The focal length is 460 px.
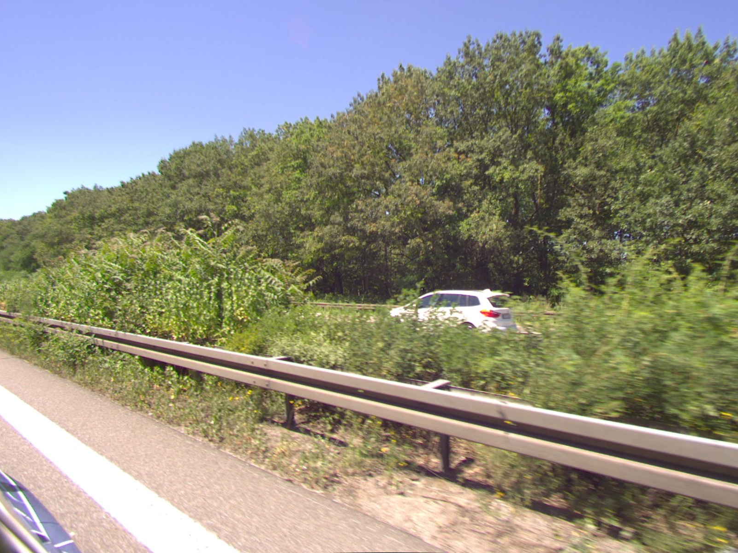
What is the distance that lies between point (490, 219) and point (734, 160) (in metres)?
12.5

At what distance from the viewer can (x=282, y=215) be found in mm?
42344

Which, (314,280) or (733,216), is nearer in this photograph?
(314,280)

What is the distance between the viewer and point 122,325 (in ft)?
25.5

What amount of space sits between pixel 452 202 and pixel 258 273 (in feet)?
79.0

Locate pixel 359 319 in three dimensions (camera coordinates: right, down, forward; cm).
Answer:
(-11, 46, 508)

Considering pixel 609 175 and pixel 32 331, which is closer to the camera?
pixel 32 331

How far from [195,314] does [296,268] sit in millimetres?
2065

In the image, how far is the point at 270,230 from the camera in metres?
51.5

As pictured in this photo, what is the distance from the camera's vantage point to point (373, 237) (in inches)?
1492

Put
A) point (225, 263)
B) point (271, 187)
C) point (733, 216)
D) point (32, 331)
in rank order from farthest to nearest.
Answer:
point (271, 187) > point (733, 216) > point (32, 331) > point (225, 263)

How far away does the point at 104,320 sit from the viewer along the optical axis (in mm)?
8107

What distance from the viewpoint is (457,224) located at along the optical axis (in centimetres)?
2992

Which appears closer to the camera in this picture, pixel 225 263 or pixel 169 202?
pixel 225 263

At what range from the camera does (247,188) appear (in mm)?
52872

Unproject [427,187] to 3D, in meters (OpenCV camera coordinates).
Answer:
(3.69, -5.44, 28.86)

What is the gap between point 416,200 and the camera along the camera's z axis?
28.9 meters

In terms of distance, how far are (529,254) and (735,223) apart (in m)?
14.8

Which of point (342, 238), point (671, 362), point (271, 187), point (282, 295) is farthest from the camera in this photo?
point (271, 187)

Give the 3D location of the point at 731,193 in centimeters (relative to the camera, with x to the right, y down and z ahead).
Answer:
(1595, -357, 1950)

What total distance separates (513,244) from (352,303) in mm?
26266

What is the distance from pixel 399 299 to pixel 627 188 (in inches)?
1145

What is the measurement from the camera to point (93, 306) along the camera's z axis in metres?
8.18
